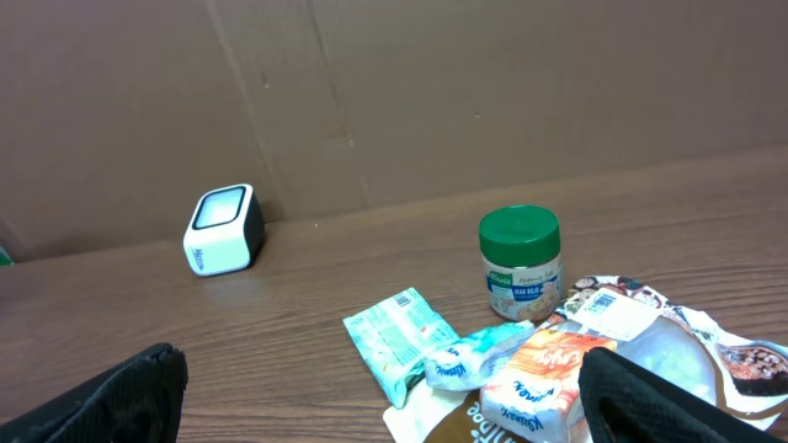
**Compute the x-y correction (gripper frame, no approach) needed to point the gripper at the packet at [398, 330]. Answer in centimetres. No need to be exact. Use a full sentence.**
To line the gripper up with the packet at [398, 330] in its own frame, it should move 1 centimetre right and 16 centimetres down.

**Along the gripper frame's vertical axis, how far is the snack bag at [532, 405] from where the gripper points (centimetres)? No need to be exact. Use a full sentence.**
The TCP, moving up or down in the end effector's frame to center on the snack bag at [532, 405], needs to go 10 centimetres down.

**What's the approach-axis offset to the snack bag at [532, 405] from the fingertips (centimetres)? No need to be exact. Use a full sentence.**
The approach-axis offset between the TCP and the snack bag at [532, 405] is 8 centimetres.

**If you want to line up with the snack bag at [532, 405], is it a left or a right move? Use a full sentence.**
For alignment with the snack bag at [532, 405], the direction of travel is right.

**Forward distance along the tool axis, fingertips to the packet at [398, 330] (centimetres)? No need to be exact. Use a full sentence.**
The forward distance from the fingertips along the gripper's pointing direction to the packet at [398, 330] is 20 centimetres.

